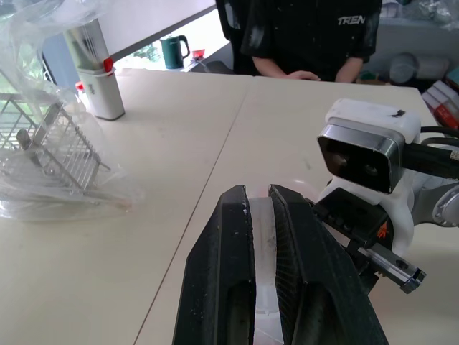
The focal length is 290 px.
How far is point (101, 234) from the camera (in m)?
0.36
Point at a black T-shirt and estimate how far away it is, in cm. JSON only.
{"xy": [277, 39], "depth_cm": 97.3}
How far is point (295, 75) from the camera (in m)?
0.94
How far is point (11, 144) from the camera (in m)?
0.28
